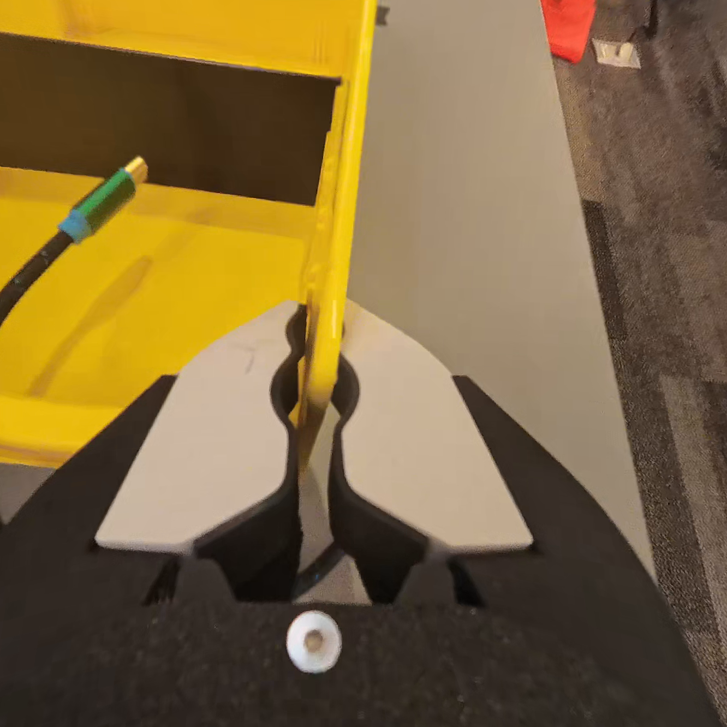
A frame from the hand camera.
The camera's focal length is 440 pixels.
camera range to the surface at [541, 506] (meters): 0.07
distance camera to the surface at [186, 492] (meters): 0.07
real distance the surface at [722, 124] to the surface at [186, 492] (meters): 1.98
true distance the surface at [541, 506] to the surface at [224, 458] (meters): 0.05
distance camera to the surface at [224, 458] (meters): 0.07
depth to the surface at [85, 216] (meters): 0.15
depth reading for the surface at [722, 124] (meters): 1.48
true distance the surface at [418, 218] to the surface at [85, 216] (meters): 0.18
